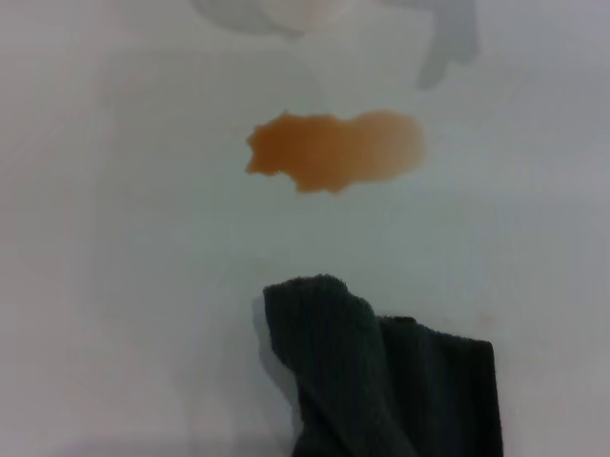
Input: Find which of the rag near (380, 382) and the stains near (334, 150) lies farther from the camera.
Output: the stains
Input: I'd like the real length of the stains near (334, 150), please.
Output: approximately 7.9 cm
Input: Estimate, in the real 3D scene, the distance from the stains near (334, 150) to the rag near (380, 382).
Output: approximately 11.2 cm
